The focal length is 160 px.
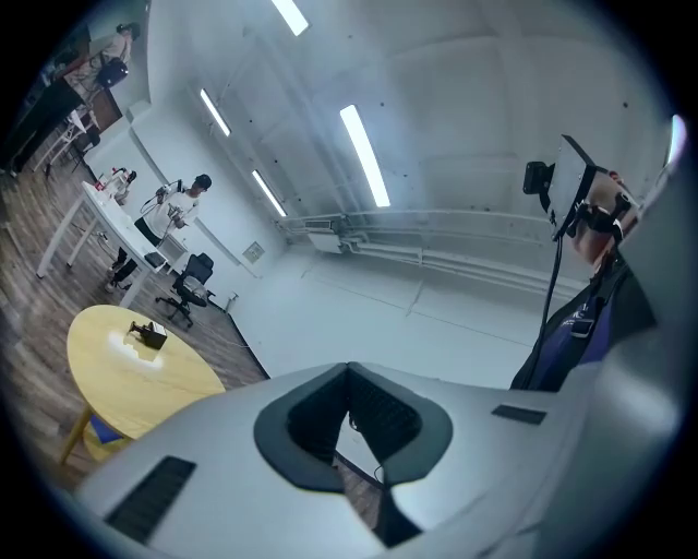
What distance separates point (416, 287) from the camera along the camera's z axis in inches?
106.92

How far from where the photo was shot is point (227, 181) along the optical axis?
3.693 meters

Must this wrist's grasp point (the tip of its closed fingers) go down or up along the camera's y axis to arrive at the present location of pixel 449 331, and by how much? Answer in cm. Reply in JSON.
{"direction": "down", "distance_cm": 72.1}

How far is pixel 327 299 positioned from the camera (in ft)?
10.906

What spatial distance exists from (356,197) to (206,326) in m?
3.965

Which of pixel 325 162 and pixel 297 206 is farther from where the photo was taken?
pixel 297 206

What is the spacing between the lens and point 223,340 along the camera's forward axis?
269.1 cm

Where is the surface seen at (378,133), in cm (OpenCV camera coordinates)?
(45.0, -223.7, 207.2)

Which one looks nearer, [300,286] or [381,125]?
[381,125]

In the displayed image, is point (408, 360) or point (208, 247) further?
point (208, 247)

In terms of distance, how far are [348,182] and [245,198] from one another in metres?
3.483

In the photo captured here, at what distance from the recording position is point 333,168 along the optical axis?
2789 millimetres

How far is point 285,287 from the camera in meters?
4.147

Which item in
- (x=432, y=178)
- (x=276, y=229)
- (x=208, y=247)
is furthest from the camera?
(x=276, y=229)

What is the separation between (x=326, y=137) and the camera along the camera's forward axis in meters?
2.324

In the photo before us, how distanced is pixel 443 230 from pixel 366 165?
5.962 ft

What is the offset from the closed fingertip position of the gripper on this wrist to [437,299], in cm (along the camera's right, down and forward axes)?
(138.8, 31.1, 231.5)

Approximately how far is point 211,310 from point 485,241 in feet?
21.067

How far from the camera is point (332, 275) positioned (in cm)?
373.1

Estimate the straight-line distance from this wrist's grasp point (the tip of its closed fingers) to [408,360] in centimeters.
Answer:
237.9

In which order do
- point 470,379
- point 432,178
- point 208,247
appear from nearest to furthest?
point 470,379 < point 432,178 < point 208,247

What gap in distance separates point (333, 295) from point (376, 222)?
5.978 feet

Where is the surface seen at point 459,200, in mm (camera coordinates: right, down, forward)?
(1820, -1274, 2298)

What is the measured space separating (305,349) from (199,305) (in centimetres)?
196.0

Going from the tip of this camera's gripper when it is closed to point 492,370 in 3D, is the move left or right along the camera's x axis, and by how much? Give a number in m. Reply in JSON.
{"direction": "right", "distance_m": 1.791}

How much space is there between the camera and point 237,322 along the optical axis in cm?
401.6

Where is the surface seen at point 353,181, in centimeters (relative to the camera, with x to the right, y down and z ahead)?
(7.0, -174.9, 277.8)
